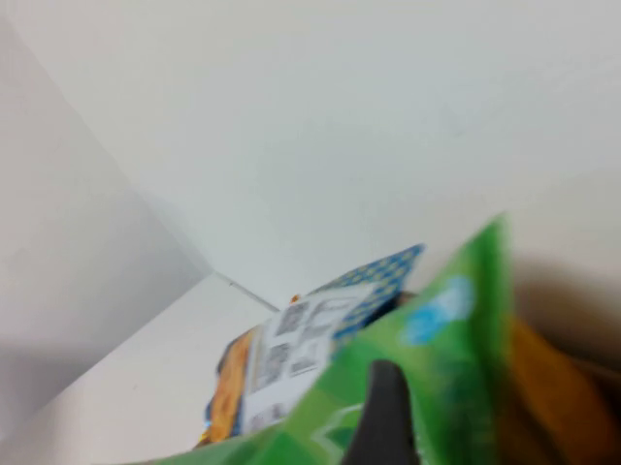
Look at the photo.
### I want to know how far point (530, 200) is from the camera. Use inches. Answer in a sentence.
Measured from the camera, point (530, 200) is 9.9 inches away.

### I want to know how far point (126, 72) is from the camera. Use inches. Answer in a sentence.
Measured from the camera, point (126, 72) is 26.3 inches away.

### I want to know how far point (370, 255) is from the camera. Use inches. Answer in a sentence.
Measured from the camera, point (370, 255) is 17.1 inches away.

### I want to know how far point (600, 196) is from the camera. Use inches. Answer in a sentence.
Measured from the camera, point (600, 196) is 8.7 inches away.

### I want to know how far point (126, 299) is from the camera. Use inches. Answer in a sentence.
Measured from the camera, point (126, 299) is 53.1 inches away.

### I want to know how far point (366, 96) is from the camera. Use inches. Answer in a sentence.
Measured from the camera, point (366, 96) is 11.9 inches away.

